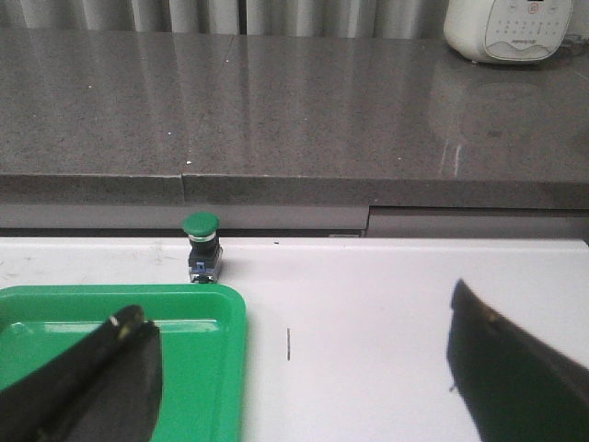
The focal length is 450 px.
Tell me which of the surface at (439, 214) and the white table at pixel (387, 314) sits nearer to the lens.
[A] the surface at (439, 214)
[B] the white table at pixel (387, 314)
[B] the white table at pixel (387, 314)
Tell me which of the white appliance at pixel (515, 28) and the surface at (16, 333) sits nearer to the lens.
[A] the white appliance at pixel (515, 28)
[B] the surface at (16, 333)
[B] the surface at (16, 333)
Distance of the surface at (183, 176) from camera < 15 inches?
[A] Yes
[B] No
[B] No
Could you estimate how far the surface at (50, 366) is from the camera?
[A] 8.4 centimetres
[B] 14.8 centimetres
[A] 8.4 centimetres
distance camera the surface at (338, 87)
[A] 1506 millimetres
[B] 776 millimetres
[B] 776 millimetres
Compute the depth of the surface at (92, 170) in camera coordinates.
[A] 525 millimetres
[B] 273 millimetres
[A] 525 millimetres
